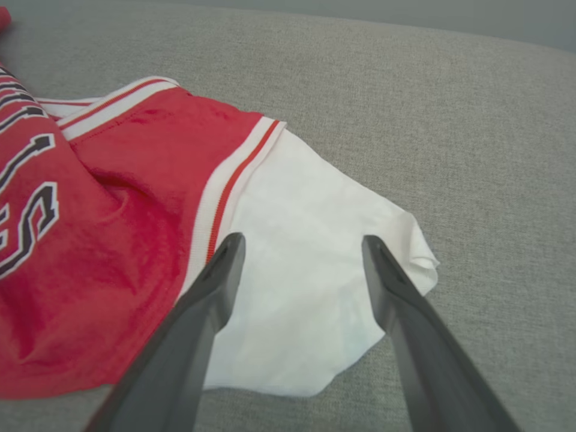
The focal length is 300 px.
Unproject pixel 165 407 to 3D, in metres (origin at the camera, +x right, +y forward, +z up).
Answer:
(-0.022, 0.053, -0.035)

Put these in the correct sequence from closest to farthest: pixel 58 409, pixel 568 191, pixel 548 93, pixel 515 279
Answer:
pixel 58 409, pixel 515 279, pixel 568 191, pixel 548 93

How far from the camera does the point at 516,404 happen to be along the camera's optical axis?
125mm

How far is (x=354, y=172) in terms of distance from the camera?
0.18 meters

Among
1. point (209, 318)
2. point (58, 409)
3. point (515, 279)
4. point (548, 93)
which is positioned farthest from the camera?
point (548, 93)

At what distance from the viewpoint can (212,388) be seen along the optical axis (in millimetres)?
128

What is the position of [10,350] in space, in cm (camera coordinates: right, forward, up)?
(-12.4, 12.8, -6.0)

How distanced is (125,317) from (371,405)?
0.381 feet

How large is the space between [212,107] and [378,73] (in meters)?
0.14

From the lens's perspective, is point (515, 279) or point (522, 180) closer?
point (515, 279)

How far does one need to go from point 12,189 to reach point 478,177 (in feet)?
0.87

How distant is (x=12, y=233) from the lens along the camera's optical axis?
0.493 ft

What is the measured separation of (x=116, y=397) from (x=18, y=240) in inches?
5.79

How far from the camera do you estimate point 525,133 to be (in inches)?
7.96

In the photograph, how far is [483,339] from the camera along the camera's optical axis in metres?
0.14

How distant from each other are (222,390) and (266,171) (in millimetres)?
108

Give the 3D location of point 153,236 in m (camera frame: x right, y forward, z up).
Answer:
(-0.068, 0.149, -0.010)

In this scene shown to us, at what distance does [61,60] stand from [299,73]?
197 mm

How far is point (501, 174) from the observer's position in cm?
18.3

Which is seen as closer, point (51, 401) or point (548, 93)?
point (51, 401)

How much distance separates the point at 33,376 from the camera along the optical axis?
0.12 meters

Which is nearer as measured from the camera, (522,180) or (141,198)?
(141,198)

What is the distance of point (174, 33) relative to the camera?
0.26m
